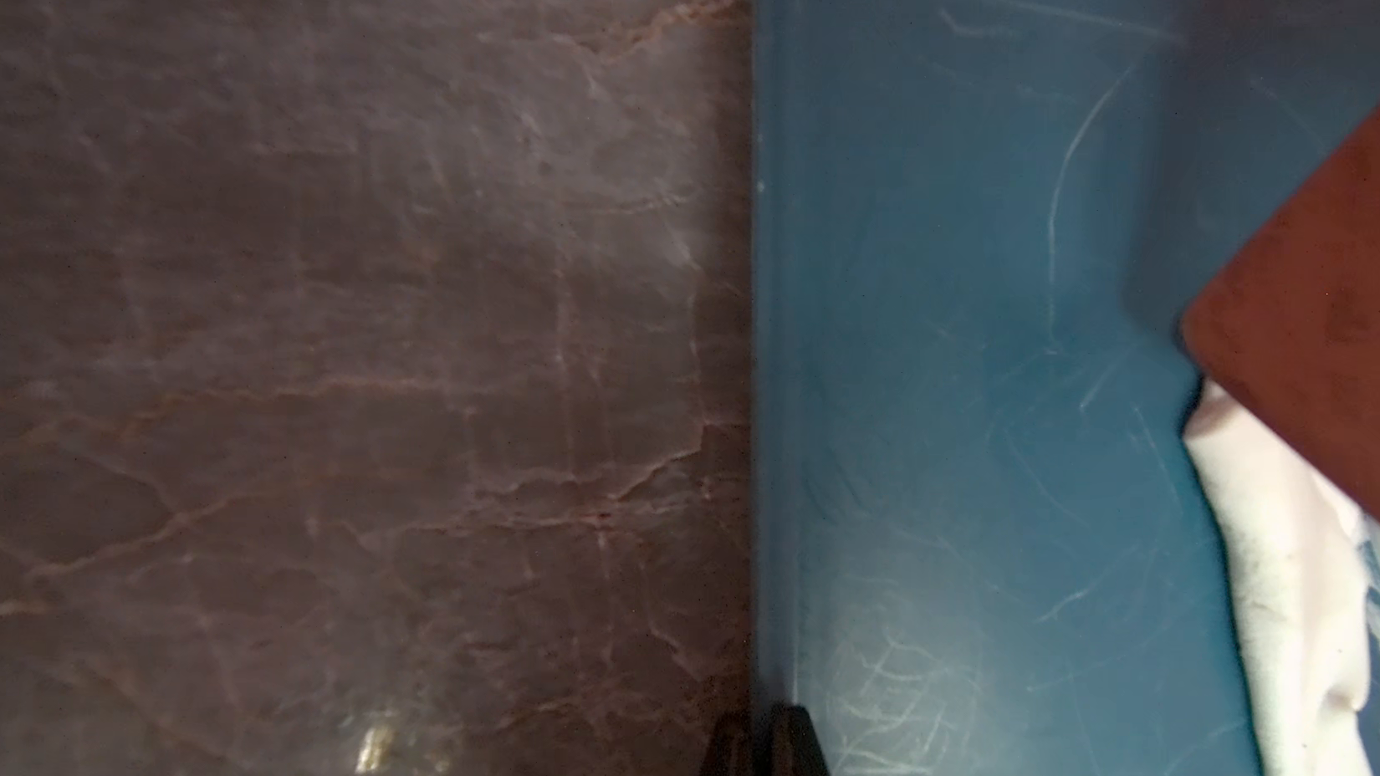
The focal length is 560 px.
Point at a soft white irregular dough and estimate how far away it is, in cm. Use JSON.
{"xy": [1290, 523], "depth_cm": 10.6}
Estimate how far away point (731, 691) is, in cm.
9.9
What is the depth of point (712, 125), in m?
0.094
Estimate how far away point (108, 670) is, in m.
0.080
